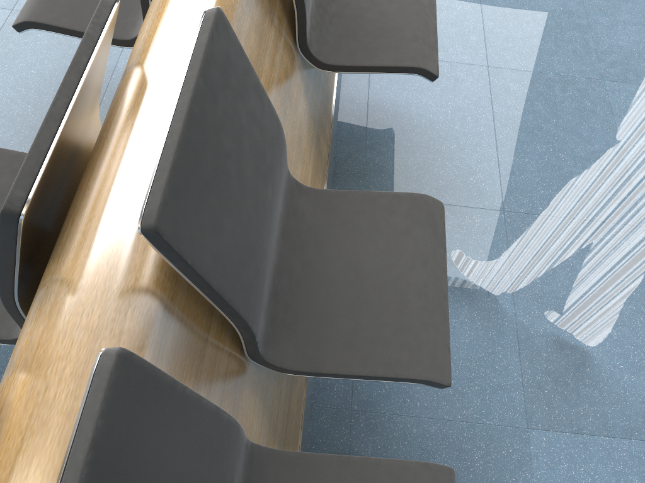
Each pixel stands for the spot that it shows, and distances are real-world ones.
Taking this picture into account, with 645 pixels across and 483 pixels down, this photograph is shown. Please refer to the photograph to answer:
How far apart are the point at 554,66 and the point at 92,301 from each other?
220cm

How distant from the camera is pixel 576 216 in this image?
4.42 ft

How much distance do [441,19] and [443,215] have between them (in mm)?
1401

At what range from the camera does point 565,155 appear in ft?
6.88

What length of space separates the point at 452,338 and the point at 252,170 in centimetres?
90

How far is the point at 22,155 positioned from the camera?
141cm

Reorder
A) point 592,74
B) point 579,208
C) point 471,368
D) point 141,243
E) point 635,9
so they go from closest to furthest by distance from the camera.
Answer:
point 141,243, point 579,208, point 471,368, point 592,74, point 635,9

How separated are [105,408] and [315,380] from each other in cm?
99

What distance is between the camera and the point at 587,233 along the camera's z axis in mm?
1366

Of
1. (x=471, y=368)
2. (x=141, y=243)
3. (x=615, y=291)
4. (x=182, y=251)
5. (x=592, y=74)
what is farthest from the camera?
(x=592, y=74)

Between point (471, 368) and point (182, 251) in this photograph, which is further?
point (471, 368)

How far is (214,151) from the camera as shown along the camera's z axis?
0.93 meters

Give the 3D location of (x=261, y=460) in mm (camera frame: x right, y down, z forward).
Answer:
(-116, 420, 1068)

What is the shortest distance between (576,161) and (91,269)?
1.84m

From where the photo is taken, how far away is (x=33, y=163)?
0.79 metres

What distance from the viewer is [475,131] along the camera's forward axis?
2126 mm

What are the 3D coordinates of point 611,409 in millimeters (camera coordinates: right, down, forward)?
(825, 480, 1593)

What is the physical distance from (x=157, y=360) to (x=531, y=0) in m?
2.50

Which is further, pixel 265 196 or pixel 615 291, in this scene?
pixel 615 291

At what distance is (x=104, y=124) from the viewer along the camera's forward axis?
103 cm

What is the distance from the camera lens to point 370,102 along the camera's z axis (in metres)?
2.16

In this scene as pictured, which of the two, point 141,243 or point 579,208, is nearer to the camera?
point 141,243

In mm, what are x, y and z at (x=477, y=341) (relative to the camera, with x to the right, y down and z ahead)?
(465, 299, 1672)
